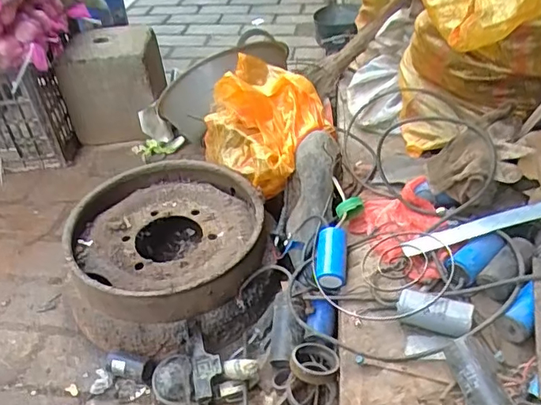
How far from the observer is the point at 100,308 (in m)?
0.991

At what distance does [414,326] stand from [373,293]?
8.8cm

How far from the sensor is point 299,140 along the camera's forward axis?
1.100 m

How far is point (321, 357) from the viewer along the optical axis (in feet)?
2.969

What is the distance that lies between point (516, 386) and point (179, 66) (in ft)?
6.230

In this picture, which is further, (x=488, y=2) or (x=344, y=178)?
(x=344, y=178)

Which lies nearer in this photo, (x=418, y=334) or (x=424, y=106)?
(x=418, y=334)

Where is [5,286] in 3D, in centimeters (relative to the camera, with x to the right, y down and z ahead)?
(-62.7, 20.0, 121.9)

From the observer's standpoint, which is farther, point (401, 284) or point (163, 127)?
point (163, 127)

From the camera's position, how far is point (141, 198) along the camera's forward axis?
1.208 meters

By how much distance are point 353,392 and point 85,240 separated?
661 millimetres

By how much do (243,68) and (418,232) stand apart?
23.42 inches

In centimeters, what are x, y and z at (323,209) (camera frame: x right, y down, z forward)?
(10.4, 1.3, 99.9)

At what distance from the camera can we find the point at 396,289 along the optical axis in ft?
2.641

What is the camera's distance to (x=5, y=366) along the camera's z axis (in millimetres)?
1022

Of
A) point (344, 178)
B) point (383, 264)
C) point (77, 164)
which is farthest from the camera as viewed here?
point (77, 164)

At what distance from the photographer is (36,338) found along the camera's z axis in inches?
42.06

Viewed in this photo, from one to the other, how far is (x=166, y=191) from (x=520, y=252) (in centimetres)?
77.1

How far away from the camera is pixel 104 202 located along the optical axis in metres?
1.175

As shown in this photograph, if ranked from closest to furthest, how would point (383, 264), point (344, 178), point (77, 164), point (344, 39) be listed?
point (383, 264) → point (344, 178) → point (344, 39) → point (77, 164)

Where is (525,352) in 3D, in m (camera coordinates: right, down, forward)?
(0.359, 0.211, 0.724)

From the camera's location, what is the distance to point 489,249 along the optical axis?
83.0cm

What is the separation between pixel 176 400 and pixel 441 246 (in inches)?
20.71
